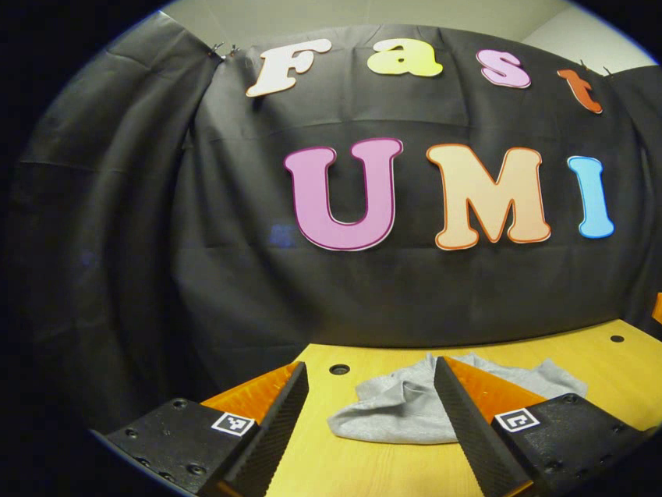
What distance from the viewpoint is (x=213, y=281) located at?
70.7 centimetres

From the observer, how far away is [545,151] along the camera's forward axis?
0.457 metres

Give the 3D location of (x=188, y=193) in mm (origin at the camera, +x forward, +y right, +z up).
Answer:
(705, -473, 199)

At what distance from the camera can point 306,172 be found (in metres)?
0.641

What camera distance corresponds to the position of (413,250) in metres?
0.591

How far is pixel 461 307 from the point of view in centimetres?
56.5

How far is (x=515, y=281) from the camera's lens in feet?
1.663

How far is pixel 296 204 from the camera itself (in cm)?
65.5

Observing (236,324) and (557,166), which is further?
(236,324)

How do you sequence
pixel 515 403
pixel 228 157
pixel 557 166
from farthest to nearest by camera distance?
pixel 228 157
pixel 557 166
pixel 515 403

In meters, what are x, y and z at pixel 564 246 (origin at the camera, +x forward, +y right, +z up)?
(0.458, 0.631, 0.011)

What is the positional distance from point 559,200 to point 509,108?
0.344 meters

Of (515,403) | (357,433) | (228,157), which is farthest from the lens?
(228,157)

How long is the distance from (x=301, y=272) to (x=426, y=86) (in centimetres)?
70.1

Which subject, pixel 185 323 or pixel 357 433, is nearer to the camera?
pixel 357 433

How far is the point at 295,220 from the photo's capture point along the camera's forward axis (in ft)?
2.174

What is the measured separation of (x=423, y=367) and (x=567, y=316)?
0.483 m

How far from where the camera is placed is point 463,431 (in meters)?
0.064

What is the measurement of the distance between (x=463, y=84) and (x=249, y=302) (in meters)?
0.980

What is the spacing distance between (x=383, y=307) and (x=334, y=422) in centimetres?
36.6

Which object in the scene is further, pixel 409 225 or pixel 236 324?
pixel 236 324

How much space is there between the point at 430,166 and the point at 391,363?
57.4 cm

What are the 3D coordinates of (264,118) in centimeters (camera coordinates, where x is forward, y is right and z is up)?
(66.7, -22.4, 45.8)
